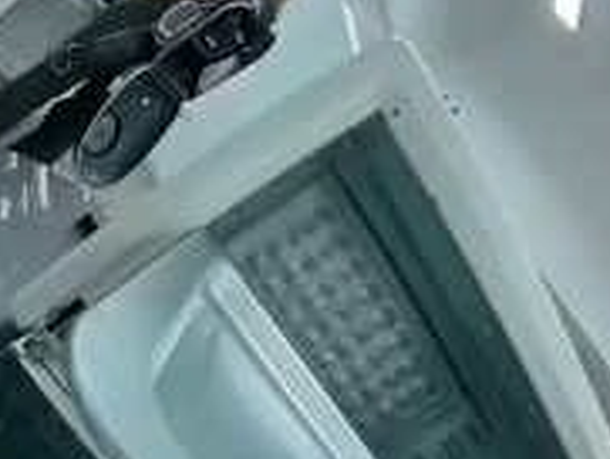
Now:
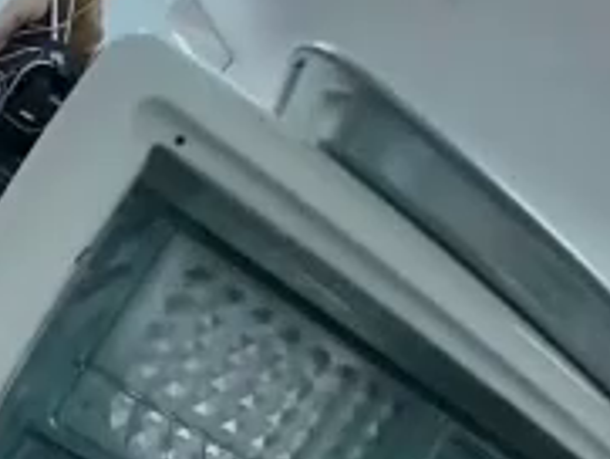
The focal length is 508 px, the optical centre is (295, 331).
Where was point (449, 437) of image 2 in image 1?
[463, 419]
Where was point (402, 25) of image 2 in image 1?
[558, 81]
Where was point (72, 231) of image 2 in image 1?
[314, 138]
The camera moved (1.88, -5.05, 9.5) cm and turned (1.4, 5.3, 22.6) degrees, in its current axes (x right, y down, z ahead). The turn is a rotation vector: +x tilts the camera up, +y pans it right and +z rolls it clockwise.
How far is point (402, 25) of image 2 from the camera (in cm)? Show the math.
Same point in image 1: (558, 81)
Lens distortion: too large to triangulate
Depth by eye: about 343.2 cm
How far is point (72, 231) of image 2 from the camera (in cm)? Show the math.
Same point in image 1: (314, 138)
Lens distortion: too large to triangulate
Depth by eye: about 14.5 cm
